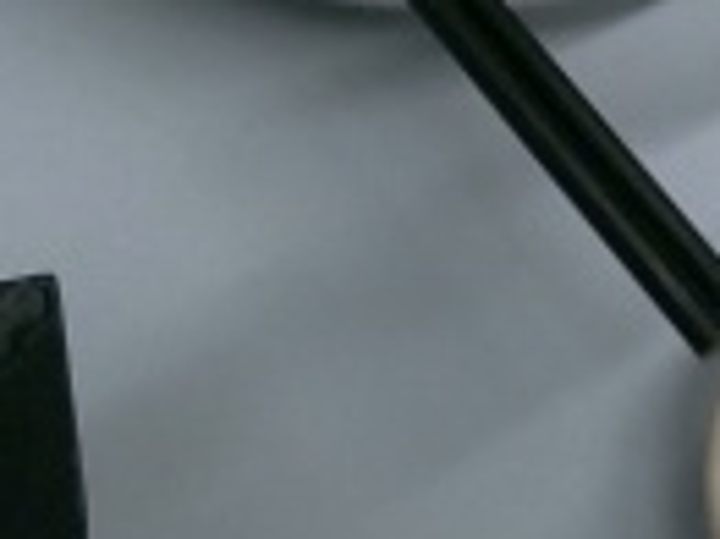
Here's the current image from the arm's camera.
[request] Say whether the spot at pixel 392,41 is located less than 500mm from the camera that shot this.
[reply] yes
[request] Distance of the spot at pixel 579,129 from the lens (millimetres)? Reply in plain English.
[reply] The camera is 148mm from the spot at pixel 579,129.
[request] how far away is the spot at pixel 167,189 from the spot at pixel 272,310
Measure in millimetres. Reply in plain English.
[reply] They're about 27mm apart.
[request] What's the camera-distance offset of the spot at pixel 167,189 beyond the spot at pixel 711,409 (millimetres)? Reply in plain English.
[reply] Approximately 36mm.
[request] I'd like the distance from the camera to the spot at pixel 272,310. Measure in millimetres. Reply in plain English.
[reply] Its depth is about 177mm.
